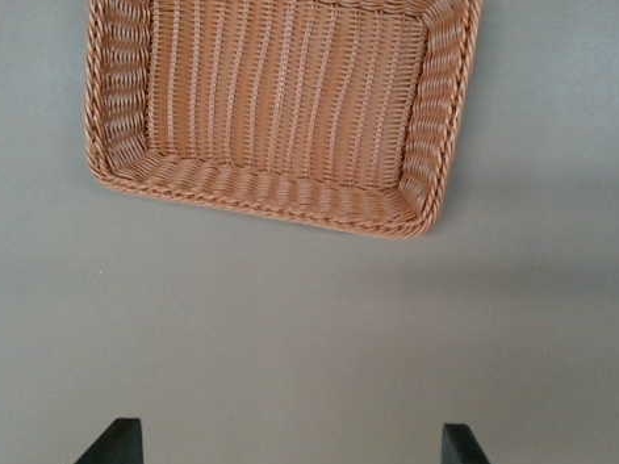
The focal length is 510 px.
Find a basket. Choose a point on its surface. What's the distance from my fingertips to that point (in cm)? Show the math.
Where the fingertips would meet: at (292, 450), depth ~ 16.4 cm
Basket: at (281, 78), depth ~ 51.1 cm
Forward = object depth - fingertip depth = 51.1 - 16.4 = 34.7 cm
Right of the fingertips ~ -3.3 cm
Down from the fingertips ~ -24.3 cm
Total distance = sqrt(forward**2 + right**2 + down**2) = sqrt(34.7**2 + (-3.3)**2 + (-24.3)**2) = 42.5 cm
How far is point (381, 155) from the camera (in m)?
0.53
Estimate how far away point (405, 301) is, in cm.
56.4
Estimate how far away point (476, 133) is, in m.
0.52
